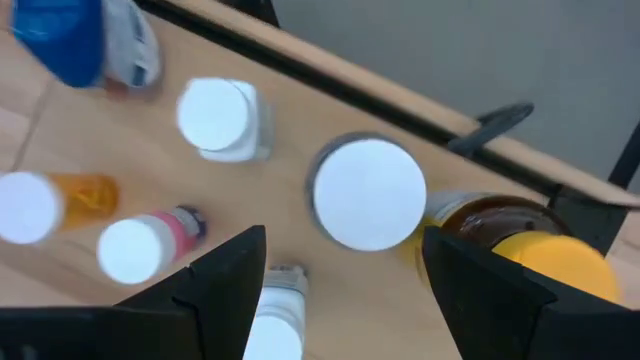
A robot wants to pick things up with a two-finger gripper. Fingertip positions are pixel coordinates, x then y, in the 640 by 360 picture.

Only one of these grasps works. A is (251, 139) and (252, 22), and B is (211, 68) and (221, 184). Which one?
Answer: B

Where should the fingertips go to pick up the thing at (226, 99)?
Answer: [[167, 122], [294, 118]]

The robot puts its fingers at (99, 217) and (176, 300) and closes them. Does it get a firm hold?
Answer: Yes

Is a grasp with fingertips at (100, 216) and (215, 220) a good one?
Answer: Yes

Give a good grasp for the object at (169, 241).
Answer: [[140, 199], [175, 281]]

